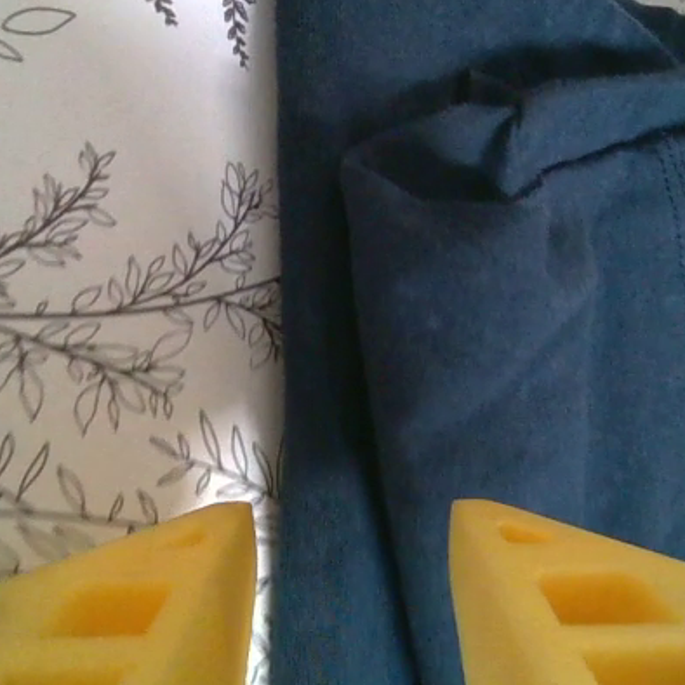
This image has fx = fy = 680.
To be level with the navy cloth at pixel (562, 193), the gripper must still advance 6 cm.
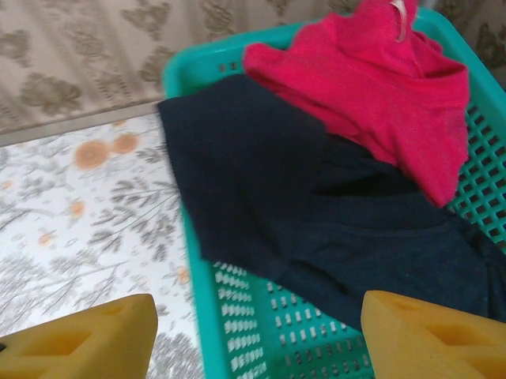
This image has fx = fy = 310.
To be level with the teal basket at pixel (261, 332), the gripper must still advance 12 cm.
